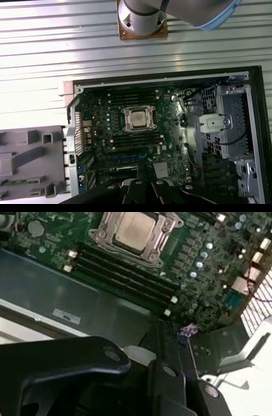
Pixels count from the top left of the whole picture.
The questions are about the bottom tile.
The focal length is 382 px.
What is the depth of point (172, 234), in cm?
47.4
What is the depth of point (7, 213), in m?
0.484
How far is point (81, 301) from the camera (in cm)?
47.2
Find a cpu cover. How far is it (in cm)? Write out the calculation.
Pixel: (105, 230)
Edges: (104, 213), (165, 243)
Apparent size = √((165 − 104)² + (243 − 213)²) = 68 px
Physical size ≈ 8.3 cm
Distance from the camera = focal length × physical size ÷ apparent size = 382 × 8.3 ÷ 68 = 46.6 cm
